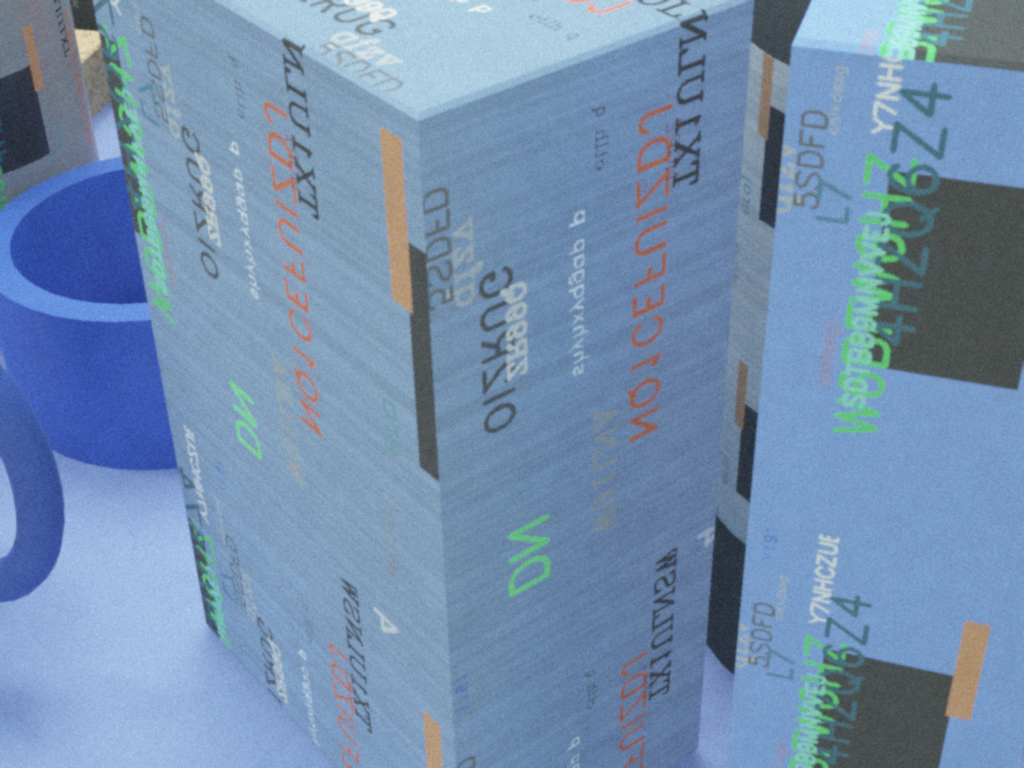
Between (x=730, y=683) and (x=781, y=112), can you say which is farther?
(x=730, y=683)

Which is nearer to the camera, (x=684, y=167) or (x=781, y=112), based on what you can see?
(x=684, y=167)

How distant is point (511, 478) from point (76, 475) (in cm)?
20.2

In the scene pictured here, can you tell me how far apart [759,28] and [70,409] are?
22.4cm

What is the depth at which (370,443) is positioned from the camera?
10.41 inches

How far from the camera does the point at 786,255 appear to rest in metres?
0.206

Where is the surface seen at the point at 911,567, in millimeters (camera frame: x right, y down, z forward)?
(57, 26, 228)

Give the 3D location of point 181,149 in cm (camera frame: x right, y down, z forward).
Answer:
(-5.8, -4.1, 28.0)

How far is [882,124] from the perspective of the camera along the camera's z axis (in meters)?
0.191

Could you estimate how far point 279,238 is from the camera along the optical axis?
0.860 feet

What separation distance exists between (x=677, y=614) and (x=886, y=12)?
150mm

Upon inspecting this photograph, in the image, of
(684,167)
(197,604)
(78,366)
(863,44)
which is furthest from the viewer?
(78,366)

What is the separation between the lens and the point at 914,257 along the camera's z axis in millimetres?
200

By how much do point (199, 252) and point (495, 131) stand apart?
0.090 meters

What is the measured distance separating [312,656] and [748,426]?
0.332 ft

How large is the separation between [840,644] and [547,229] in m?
0.077

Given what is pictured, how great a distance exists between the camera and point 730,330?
0.318 metres

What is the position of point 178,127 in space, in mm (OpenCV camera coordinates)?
(-58, -45, 278)

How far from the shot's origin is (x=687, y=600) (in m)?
0.313

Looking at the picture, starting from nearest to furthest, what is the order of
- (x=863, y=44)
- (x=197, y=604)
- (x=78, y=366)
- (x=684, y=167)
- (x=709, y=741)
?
(x=863, y=44)
(x=684, y=167)
(x=709, y=741)
(x=197, y=604)
(x=78, y=366)

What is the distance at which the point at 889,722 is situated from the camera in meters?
0.247

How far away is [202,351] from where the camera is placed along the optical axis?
0.311 metres

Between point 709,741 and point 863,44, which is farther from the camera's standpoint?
point 709,741
